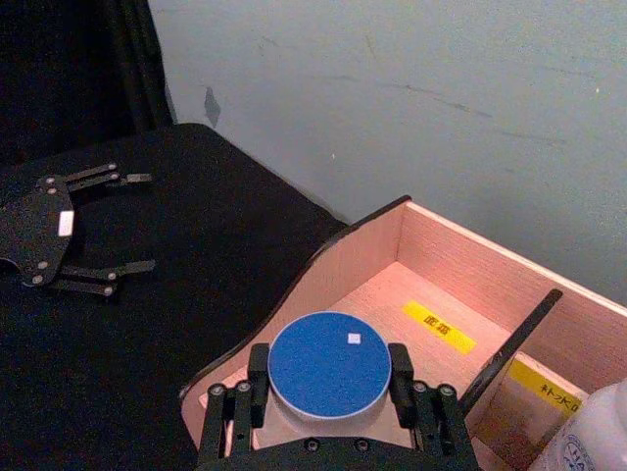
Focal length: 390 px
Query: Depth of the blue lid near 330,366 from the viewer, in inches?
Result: 5.6 in
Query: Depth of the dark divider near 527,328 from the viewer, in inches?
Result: 7.4 in
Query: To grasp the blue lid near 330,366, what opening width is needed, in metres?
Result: 0.046 m
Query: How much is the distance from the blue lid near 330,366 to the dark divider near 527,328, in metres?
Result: 0.108 m
